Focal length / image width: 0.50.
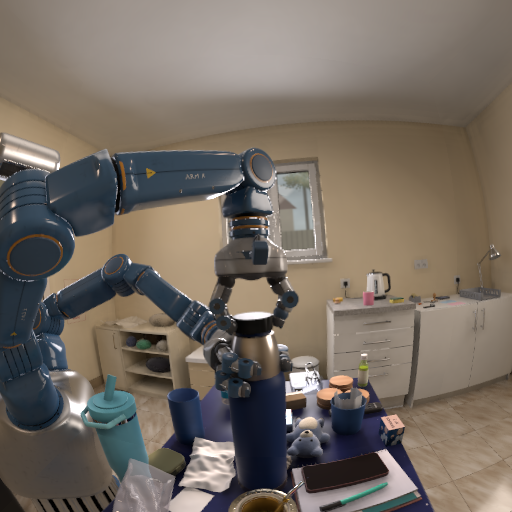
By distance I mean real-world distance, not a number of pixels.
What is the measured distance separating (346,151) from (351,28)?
1.253 meters

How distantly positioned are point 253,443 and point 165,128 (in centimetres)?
261.5

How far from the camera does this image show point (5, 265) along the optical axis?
0.549 feet

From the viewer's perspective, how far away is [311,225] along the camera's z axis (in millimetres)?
3982

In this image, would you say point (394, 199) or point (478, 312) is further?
point (394, 199)

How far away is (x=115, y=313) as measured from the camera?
2606 mm

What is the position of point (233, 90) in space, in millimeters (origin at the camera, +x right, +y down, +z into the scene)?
(-181, -1329, 1758)

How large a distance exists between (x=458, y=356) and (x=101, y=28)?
3.297 metres

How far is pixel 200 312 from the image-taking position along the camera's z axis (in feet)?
1.633

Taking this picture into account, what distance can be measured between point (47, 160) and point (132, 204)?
507mm

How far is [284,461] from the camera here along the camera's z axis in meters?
0.340

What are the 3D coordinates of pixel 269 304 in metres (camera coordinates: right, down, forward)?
(0.122, 0.440, 2.293)

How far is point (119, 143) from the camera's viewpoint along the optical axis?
2341 mm

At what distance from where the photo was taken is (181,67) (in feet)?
4.634

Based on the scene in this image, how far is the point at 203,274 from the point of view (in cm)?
241.9

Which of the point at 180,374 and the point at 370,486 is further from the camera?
the point at 180,374

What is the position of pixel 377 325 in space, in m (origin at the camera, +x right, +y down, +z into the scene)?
(0.836, 0.478, 1.584)

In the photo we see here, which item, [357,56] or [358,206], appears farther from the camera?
[358,206]

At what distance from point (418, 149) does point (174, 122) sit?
243.2 cm

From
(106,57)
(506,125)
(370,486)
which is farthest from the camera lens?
(506,125)

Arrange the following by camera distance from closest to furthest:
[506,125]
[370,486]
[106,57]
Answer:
[370,486] → [106,57] → [506,125]

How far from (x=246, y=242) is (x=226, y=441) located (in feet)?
1.614

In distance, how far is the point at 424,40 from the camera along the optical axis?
1.004m
